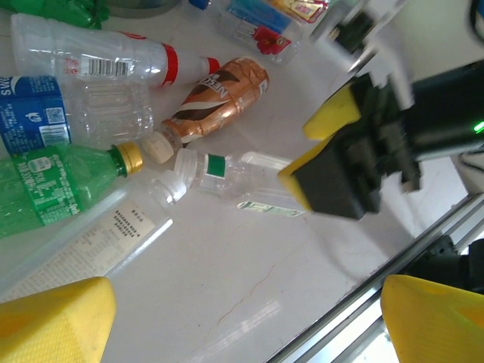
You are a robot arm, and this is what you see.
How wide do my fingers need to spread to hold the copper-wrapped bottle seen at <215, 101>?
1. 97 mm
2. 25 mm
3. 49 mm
3

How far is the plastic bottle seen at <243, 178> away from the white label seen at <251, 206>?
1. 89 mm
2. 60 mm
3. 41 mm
3

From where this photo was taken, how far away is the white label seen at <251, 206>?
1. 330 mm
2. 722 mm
1

